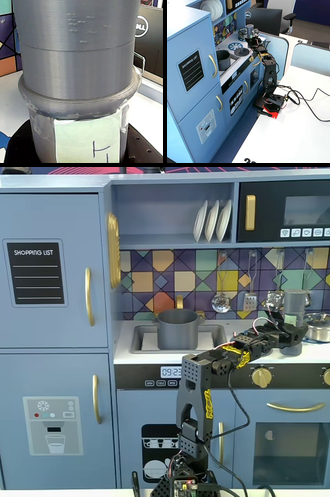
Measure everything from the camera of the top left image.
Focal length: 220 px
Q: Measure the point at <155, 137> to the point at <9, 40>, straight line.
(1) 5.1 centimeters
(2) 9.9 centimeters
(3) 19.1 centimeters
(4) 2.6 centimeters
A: (3)
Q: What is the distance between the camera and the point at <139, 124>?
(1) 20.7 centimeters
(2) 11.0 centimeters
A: (1)
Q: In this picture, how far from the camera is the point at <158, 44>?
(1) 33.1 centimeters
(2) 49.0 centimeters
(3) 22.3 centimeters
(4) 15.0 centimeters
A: (2)
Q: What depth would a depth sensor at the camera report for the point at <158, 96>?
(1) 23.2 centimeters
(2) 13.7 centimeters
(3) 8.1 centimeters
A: (1)
